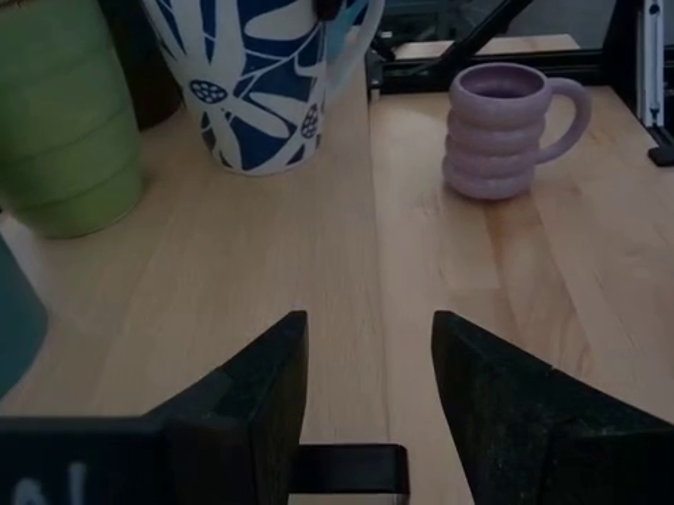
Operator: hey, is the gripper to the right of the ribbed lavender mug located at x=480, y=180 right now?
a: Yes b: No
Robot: b
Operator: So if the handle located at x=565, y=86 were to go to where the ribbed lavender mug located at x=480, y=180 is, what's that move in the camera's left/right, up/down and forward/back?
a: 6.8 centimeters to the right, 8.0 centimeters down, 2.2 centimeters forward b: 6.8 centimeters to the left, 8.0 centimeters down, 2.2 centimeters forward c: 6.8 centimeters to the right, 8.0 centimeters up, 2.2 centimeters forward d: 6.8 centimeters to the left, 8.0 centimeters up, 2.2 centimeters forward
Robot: b
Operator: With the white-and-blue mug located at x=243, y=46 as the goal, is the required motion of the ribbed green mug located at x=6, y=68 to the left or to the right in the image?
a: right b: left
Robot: a
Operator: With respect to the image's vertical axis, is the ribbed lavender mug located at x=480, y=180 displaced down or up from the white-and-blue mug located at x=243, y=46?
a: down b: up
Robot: a
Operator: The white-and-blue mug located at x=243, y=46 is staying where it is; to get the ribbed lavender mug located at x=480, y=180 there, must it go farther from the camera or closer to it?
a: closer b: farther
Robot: a
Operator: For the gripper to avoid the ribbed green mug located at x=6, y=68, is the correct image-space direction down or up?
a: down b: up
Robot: a
